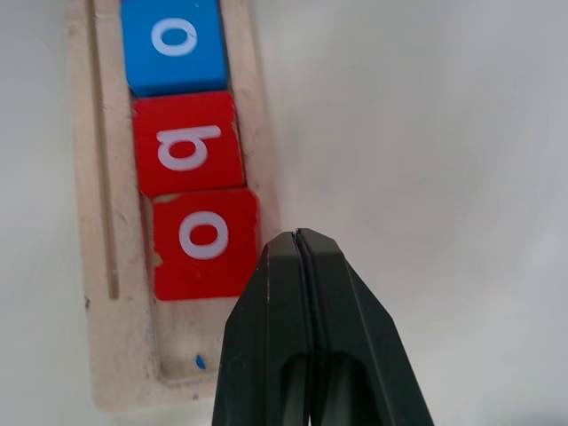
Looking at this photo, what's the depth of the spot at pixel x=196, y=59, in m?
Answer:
Its depth is about 0.108m.
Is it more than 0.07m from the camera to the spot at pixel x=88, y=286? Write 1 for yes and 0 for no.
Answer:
1
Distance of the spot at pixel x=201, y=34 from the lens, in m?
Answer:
It's roughly 0.109m from the lens.
